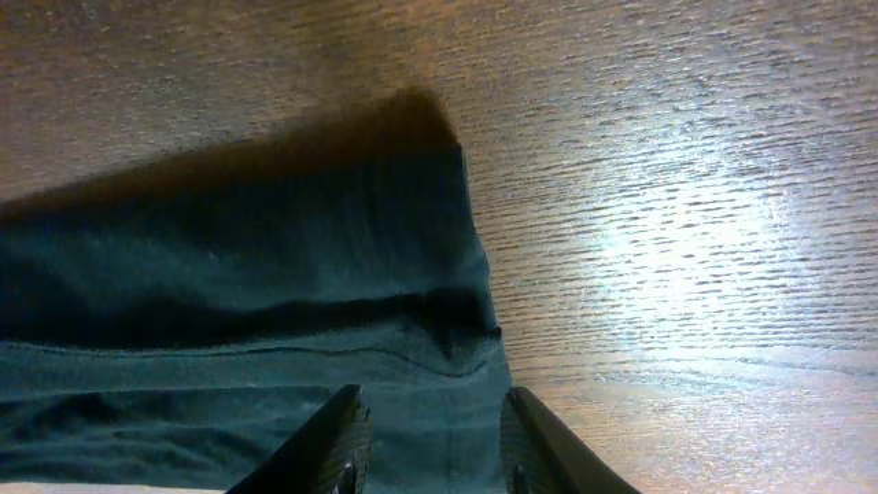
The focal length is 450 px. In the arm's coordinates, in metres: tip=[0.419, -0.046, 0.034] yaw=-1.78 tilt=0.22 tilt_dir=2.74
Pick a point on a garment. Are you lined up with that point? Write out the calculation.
Garment: at (202, 306)
Going straight down, the gripper lands at: (437, 350)
Error right in the image ≈ -0.059 m
Error up in the image ≈ 0.006 m
Image right, in the arm's axes = (cos(yaw), sin(yaw)) = (cos(-1.78), sin(-1.78)) = (-0.208, -0.978)
Image up, in the arm's axes = (-sin(yaw), cos(yaw)) = (0.978, -0.208)
Move = error right · image right + error up · image up = -0.059 · (-0.208, -0.978) + 0.006 · (0.978, -0.208) = (0.018, 0.056) m
Goal = tip + move = (0.419, -0.046) + (0.018, 0.056) = (0.437, 0.010) m
Distance to move = √(0.018² + 0.056²) = 0.059 m
Lined up (within 0.02 m)? 0.059 ≥ 0.02, so no
